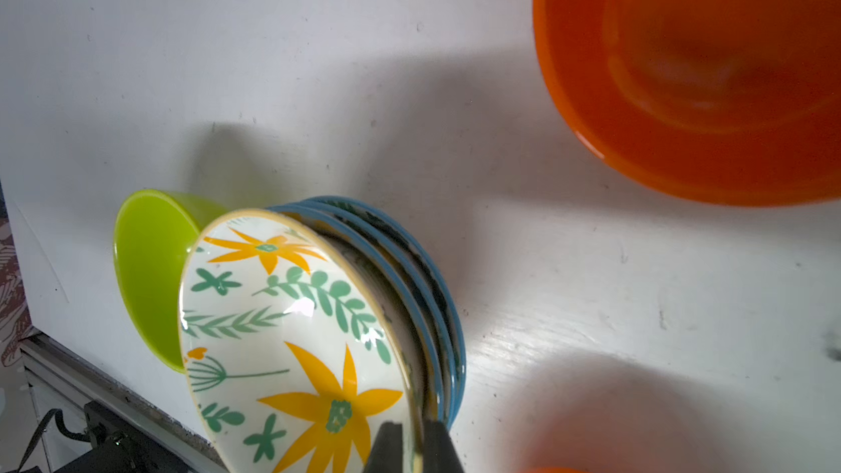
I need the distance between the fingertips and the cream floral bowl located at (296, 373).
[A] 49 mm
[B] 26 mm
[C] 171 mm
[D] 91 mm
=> [D]
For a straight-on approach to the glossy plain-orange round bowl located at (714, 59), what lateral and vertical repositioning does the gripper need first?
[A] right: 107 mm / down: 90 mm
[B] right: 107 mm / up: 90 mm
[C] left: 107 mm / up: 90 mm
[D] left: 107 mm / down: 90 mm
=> [B]
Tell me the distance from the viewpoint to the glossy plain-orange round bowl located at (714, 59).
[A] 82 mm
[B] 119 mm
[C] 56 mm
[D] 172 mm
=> [B]
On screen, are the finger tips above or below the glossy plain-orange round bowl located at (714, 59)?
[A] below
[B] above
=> [A]
